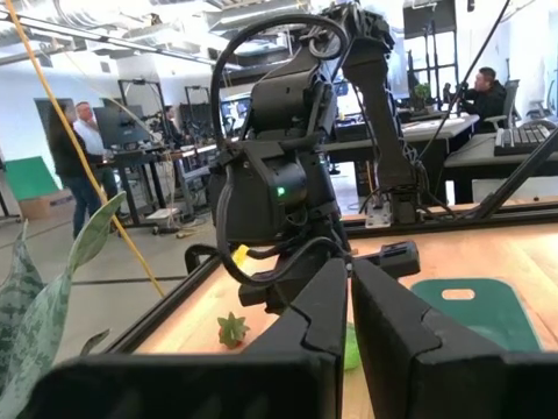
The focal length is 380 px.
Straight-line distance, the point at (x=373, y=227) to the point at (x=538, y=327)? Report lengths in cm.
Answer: 38 cm.
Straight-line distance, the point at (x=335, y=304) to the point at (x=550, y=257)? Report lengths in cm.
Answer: 59 cm.
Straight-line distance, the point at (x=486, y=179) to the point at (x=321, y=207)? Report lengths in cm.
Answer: 89 cm.
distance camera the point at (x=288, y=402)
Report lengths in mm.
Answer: 36 mm.
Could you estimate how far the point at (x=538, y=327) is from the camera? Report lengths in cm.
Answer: 38 cm.
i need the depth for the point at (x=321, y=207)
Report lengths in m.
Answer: 0.34 m.
